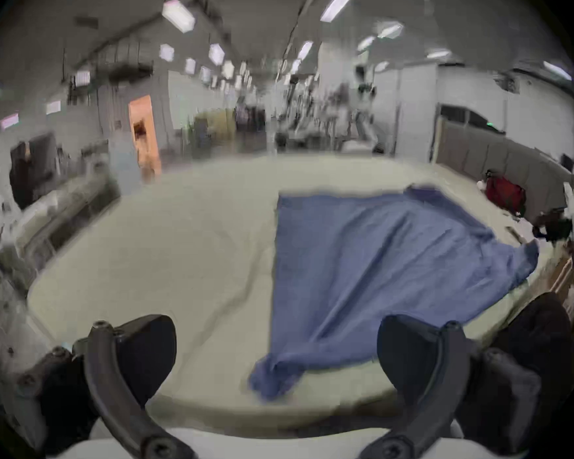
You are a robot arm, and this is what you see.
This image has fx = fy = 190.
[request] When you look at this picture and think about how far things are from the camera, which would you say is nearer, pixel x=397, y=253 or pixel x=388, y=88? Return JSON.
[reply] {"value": "pixel x=397, y=253"}
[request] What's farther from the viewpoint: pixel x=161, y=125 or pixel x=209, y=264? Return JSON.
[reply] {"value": "pixel x=161, y=125"}
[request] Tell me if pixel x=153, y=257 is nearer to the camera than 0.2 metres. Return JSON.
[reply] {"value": false}
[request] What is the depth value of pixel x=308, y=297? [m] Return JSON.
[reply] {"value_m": 0.250}
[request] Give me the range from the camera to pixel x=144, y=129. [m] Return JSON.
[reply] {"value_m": 4.954}
